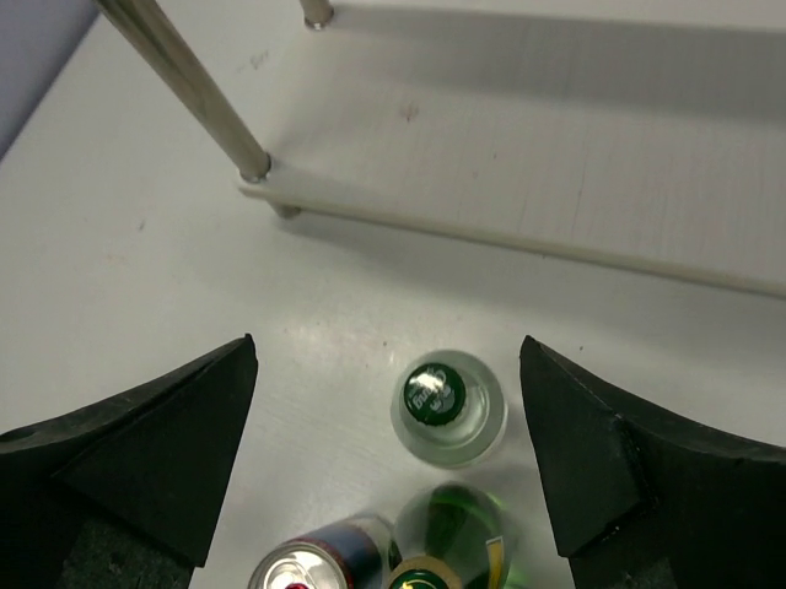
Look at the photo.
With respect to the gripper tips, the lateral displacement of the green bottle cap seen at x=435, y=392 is 19 mm to the right.
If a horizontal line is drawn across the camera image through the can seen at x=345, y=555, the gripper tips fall above it.
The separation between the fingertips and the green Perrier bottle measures 114 mm.
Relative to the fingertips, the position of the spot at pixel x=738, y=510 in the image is lower.
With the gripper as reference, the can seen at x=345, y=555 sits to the left.
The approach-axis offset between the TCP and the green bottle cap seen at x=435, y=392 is 17 mm.
